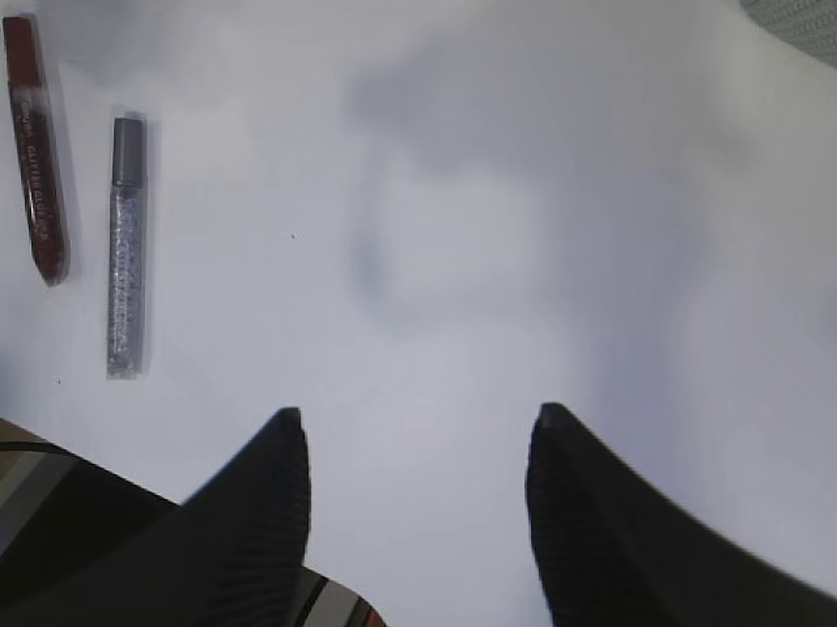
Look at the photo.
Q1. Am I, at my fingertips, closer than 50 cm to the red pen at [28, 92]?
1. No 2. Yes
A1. 2

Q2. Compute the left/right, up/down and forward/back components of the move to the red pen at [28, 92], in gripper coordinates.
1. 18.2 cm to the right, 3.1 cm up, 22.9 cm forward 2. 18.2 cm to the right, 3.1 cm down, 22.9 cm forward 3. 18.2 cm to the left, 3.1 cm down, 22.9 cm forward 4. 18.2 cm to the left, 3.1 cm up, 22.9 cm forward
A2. 4

